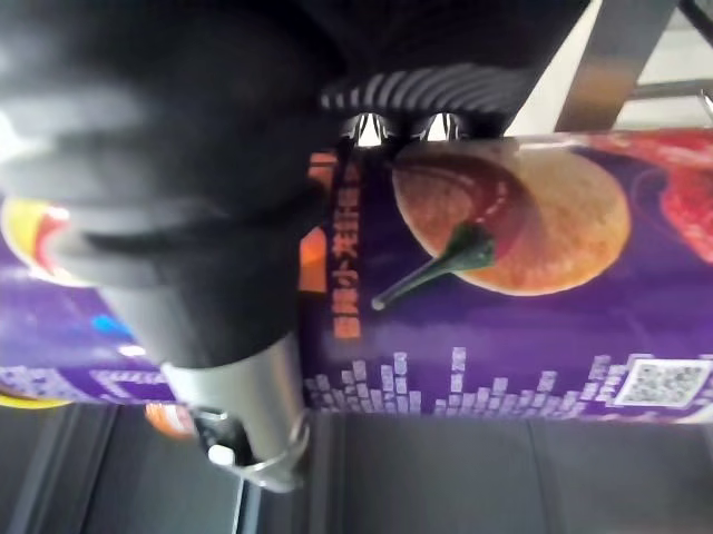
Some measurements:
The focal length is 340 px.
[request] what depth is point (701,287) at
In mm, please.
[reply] approx. 66 millimetres
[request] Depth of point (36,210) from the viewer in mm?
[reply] approx. 72 millimetres
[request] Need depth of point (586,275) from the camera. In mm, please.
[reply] approx. 69 millimetres
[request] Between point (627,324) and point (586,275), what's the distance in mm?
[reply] approx. 13 millimetres
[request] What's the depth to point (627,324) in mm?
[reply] approx. 68 millimetres
